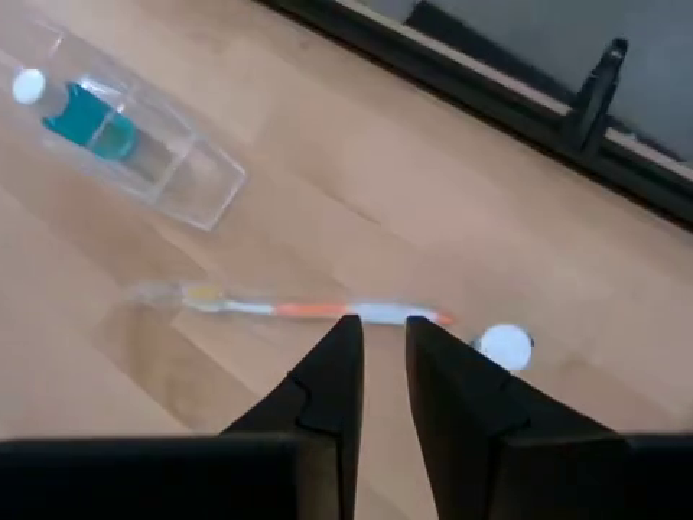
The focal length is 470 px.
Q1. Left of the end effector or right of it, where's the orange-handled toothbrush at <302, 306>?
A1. Left.

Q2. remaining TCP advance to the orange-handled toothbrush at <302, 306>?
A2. 19.0 cm.

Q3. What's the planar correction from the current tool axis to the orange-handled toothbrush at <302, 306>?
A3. 3.9 cm left, 8.8 cm down.

